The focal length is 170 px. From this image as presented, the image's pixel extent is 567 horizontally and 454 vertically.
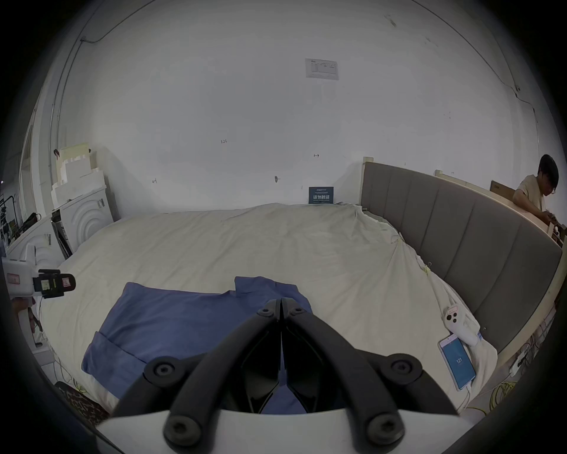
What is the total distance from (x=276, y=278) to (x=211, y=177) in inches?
35.74

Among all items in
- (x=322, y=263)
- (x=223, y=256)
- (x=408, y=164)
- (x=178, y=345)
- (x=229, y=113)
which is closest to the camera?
(x=178, y=345)

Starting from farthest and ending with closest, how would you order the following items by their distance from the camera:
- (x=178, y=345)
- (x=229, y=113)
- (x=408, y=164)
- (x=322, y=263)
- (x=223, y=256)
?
(x=408, y=164) → (x=229, y=113) → (x=223, y=256) → (x=322, y=263) → (x=178, y=345)

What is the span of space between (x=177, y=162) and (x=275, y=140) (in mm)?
724

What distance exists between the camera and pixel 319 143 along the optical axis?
997mm

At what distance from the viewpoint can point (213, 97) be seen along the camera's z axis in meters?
0.834

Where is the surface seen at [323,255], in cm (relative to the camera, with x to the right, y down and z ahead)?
(13.7, 9.6, 56.8)

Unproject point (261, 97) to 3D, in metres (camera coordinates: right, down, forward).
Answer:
(-0.143, -0.831, 0.856)

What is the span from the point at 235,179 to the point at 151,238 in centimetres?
65.6

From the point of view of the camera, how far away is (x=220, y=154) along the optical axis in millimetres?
1007

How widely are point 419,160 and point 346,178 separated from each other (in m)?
0.716

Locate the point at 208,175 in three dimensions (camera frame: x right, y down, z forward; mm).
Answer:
(-527, -365, 1060)

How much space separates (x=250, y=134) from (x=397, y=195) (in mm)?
918

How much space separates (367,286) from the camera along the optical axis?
41.1cm

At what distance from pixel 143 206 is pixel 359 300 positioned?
1642 millimetres

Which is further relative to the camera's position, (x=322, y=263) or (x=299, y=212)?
(x=299, y=212)

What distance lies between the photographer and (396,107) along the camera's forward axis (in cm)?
85.2

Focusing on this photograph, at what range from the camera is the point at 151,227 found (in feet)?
2.759

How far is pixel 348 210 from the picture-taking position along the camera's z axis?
938mm

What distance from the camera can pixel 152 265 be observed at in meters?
0.509

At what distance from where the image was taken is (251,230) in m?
0.757

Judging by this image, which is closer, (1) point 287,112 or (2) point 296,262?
(2) point 296,262

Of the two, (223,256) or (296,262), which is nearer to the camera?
(296,262)
